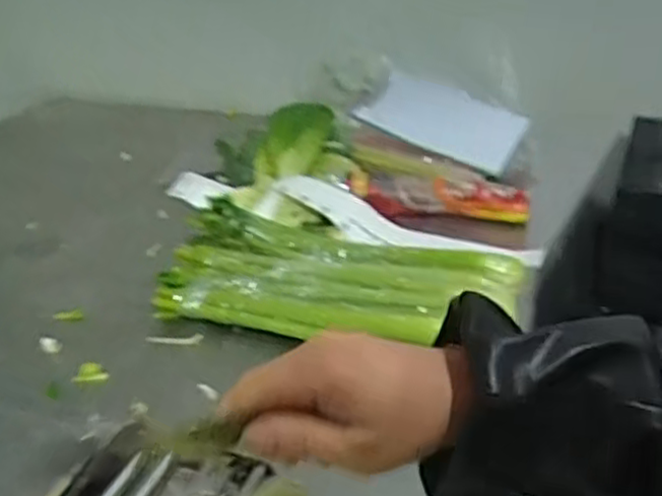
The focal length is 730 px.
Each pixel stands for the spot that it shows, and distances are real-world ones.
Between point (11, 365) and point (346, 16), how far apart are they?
0.724 m

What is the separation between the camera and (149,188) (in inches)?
51.70

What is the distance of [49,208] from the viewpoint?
3.694ft

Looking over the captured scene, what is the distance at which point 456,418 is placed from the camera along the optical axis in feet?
1.113

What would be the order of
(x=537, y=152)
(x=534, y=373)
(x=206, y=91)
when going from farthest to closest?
(x=206, y=91) → (x=537, y=152) → (x=534, y=373)

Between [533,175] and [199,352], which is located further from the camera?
[533,175]

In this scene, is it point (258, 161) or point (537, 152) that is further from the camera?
point (537, 152)

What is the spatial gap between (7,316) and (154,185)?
0.423m

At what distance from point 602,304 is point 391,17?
585 mm

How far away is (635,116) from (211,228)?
3.144ft

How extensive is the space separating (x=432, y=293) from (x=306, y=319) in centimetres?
15.7

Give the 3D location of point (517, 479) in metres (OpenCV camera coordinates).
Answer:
(0.087, 0.109, 0.344)

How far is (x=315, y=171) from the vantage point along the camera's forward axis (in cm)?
125.4

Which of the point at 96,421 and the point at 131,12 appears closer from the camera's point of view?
the point at 96,421

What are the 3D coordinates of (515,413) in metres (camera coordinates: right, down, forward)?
(0.085, 0.076, 0.338)

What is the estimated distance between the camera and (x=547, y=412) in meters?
0.340

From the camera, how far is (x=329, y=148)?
1237 millimetres

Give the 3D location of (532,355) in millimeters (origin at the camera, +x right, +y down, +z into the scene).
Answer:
(93, 50, 337)

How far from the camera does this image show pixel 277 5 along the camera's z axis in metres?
1.215

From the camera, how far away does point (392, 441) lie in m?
0.338

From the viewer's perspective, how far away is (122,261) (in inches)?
40.07

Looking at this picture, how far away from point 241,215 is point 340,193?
0.583ft

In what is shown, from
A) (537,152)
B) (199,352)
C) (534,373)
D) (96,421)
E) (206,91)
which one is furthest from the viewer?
(206,91)
